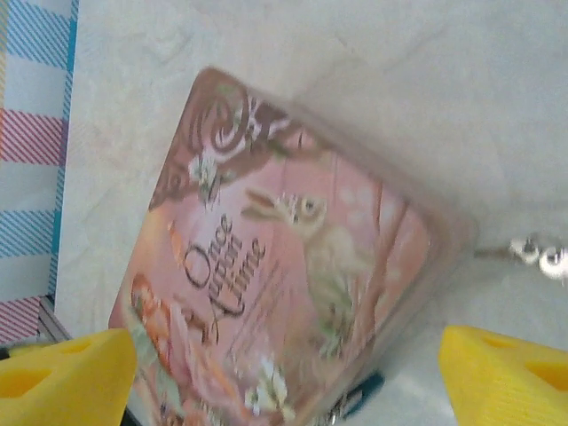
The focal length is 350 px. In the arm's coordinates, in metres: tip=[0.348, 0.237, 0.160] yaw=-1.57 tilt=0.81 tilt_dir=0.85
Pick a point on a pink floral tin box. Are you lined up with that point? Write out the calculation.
Pink floral tin box: at (288, 250)
Spot straight below the gripper: (381, 304)
Offset right in the image ≈ -0.047 m
Offset up in the image ≈ 0.020 m
Image right, in the arm's axes = (cos(yaw), sin(yaw)) = (cos(-1.57), sin(-1.57)) = (0.001, -1.000)
Image up, in the arm's axes = (-sin(yaw), cos(yaw)) = (1.000, 0.001)
Move = offset right × image right + offset up × image up = -0.047 × (0.001, -1.000) + 0.020 × (1.000, 0.001) = (0.020, 0.047) m
Goal = tip + move = (0.348, 0.237) + (0.020, 0.047) = (0.368, 0.284) m
Distance to move = √(0.020² + 0.047²) = 0.051 m
Lined up (within 0.02 m)? 0.051 ≥ 0.02, so no
